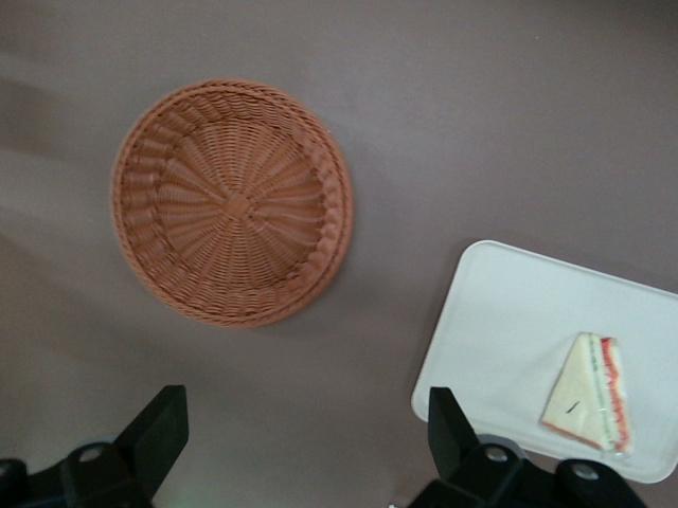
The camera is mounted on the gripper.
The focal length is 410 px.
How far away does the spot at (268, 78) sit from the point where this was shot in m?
0.510
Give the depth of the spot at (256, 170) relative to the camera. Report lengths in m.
0.512
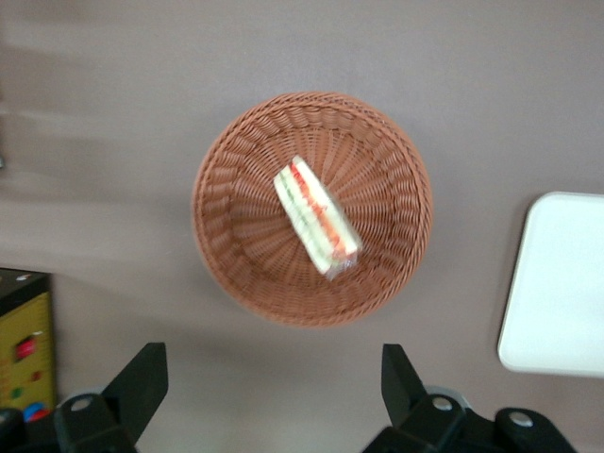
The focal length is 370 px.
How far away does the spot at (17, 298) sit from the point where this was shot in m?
0.465
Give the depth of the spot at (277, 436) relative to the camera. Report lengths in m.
0.591
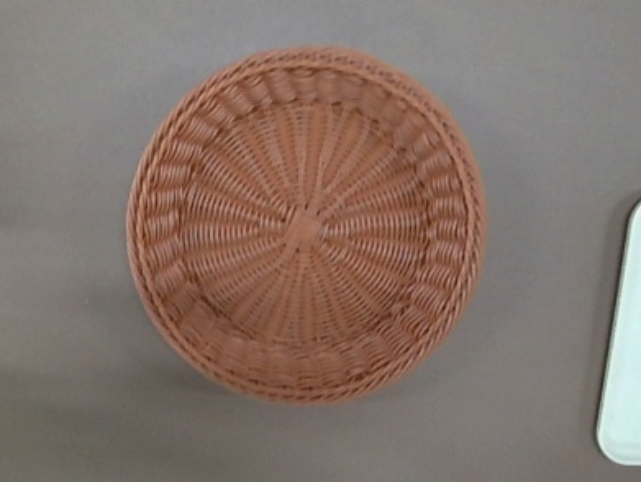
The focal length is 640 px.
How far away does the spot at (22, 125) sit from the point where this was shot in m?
0.547
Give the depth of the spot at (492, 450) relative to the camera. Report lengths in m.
0.623
